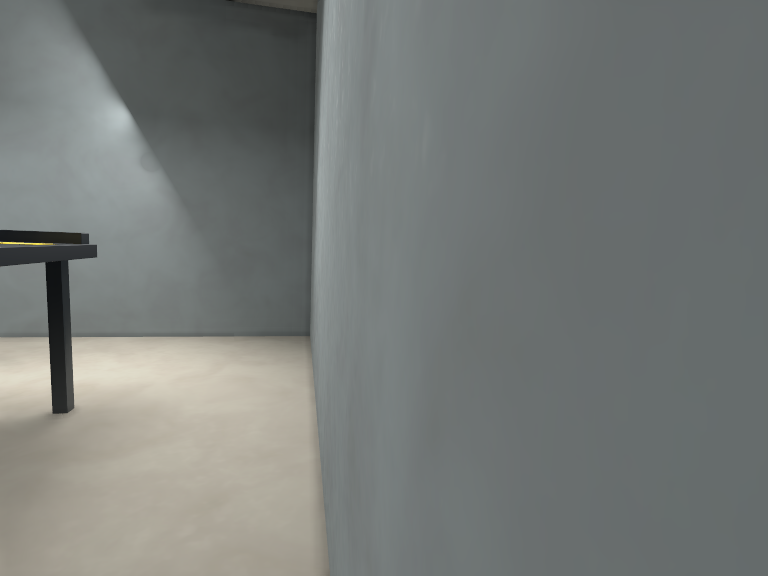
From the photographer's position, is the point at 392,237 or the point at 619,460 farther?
the point at 392,237

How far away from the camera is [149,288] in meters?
3.271

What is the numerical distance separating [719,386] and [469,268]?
0.131 m

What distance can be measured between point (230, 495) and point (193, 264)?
2.375 metres

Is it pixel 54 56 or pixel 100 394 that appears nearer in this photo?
pixel 100 394

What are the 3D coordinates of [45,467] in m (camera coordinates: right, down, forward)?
(-1.160, 0.615, 1.447)

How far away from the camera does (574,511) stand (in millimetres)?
127

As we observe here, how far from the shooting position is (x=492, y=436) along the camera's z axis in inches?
7.14

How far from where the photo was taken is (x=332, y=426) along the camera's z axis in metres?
1.037

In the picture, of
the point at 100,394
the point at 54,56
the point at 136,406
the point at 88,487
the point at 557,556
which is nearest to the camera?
the point at 557,556

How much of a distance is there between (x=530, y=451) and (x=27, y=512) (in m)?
1.624

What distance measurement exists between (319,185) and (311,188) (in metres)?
1.347

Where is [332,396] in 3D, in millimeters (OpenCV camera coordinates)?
(-129, 271, 1054)

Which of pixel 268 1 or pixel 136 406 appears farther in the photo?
pixel 268 1

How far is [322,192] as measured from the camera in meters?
1.788

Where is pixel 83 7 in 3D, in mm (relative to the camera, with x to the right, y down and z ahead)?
(-2119, -1978, 2979)

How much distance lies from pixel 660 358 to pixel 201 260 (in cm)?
356.1

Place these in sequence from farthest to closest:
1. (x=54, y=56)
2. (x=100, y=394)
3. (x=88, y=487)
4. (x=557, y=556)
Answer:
(x=54, y=56) → (x=100, y=394) → (x=88, y=487) → (x=557, y=556)

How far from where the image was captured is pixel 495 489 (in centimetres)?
17.8

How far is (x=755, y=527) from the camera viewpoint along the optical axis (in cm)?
7.7

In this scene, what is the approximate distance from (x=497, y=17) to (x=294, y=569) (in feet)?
3.988

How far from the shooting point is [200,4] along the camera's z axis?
311.5 cm

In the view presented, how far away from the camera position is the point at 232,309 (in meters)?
3.407
